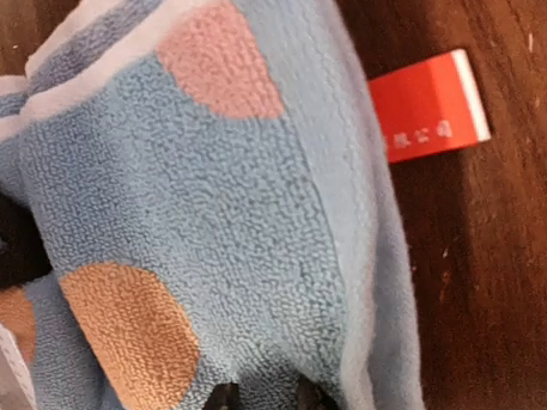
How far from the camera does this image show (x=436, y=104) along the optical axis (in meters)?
0.06

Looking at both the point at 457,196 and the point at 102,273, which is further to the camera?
the point at 102,273

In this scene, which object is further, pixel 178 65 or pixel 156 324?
pixel 156 324

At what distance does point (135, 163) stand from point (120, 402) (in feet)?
0.25

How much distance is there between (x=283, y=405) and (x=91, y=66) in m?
0.09

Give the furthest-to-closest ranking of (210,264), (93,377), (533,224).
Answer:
(93,377)
(210,264)
(533,224)

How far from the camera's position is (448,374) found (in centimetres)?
7.7

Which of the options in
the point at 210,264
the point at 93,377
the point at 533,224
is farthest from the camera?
the point at 93,377

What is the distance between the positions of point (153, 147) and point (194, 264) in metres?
0.03

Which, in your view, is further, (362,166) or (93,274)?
(93,274)

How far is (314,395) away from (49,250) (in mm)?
77

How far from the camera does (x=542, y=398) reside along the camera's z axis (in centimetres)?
6.6

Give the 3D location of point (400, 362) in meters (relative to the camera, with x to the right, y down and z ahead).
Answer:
(0.024, 0.030, 0.071)

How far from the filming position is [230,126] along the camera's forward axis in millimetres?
71

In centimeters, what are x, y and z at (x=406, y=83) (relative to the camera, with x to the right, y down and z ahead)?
(2.3, -2.1, 6.5)

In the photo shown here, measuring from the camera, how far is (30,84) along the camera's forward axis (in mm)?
97

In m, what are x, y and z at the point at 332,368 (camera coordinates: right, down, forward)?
(0.011, 0.032, 0.074)

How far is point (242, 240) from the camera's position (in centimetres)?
7.7

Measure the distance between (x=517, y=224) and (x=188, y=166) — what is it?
0.06 meters

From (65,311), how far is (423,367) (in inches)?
3.87

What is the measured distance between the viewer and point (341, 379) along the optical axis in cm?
7.1

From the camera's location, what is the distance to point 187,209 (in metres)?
0.08

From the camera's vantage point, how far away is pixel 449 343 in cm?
7.5
